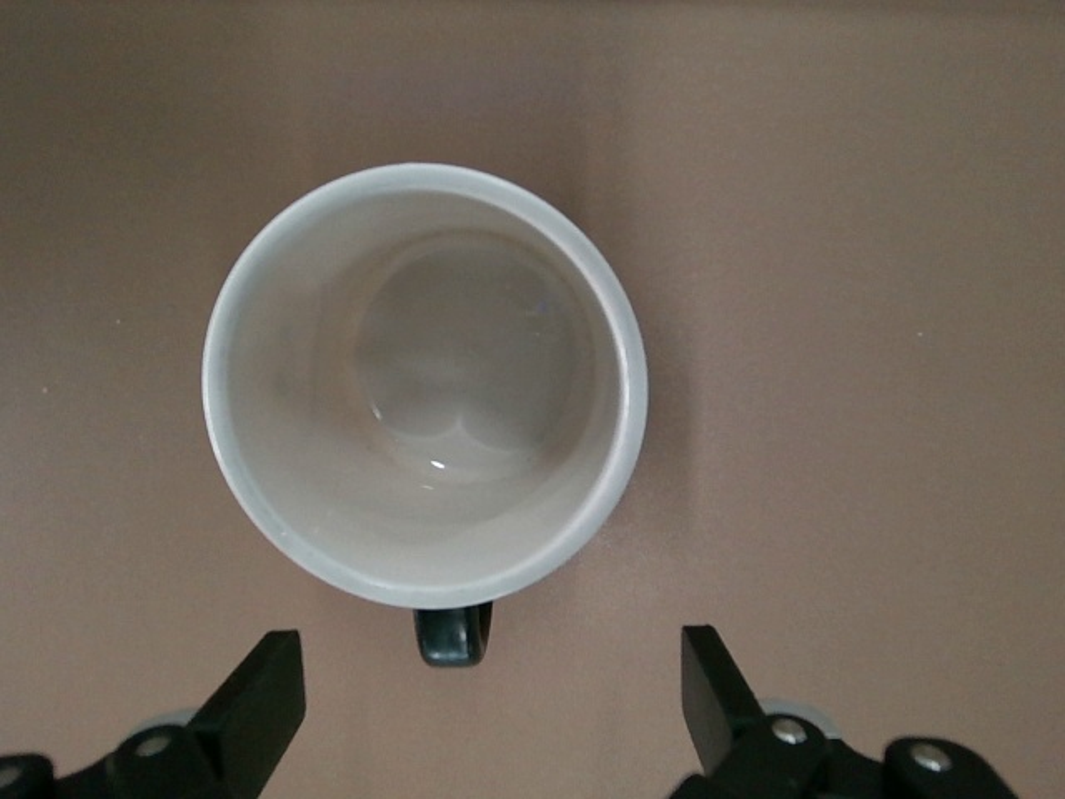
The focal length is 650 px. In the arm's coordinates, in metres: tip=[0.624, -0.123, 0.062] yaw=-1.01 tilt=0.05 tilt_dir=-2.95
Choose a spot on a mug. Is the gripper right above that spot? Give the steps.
Mug: at (425, 383)
Where the gripper would land: (494, 634)
Offset right in the image ≈ -0.027 m
Offset up in the image ≈ 0.056 m
Image right, in the arm's axes = (cos(yaw), sin(yaw)) = (cos(-1.01), sin(-1.01)) = (0.532, -0.847)
Image up, in the arm's axes = (-sin(yaw), cos(yaw)) = (0.847, 0.532)
Move = offset right × image right + offset up × image up = -0.027 × (0.532, -0.847) + 0.056 × (0.847, 0.532) = (0.033, 0.053) m
Target = tip + move = (0.624, -0.123) + (0.033, 0.053) = (0.657, -0.070) m
Length of the move = √(0.033² + 0.053²) = 0.062 m
Lined up (within 0.02 m)? 0.062 ≥ 0.02, so no
